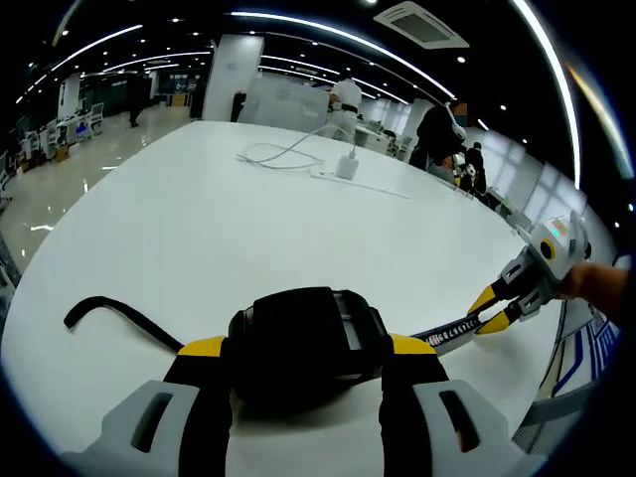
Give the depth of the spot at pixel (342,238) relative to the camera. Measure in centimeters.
Around 28.6 centimeters.
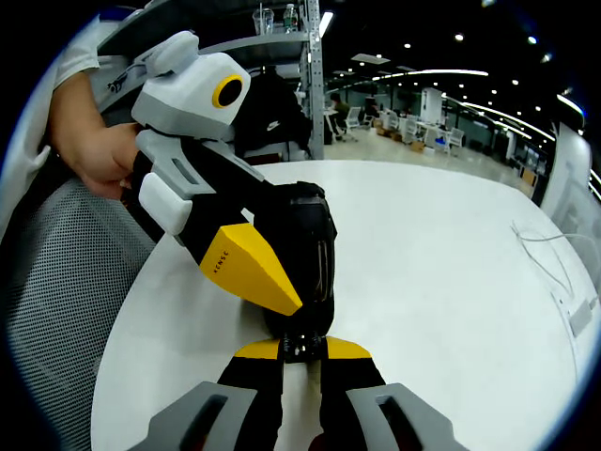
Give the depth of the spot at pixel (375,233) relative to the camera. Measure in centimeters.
Around 21.4 centimeters.
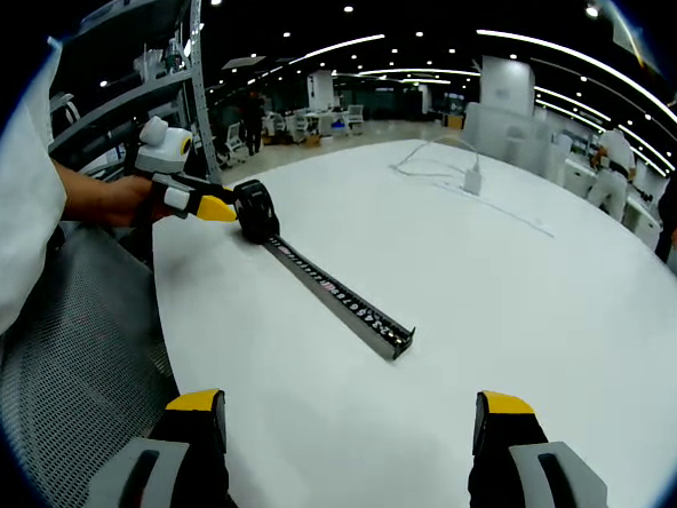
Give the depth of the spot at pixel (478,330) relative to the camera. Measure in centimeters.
Around 19.7 centimeters.
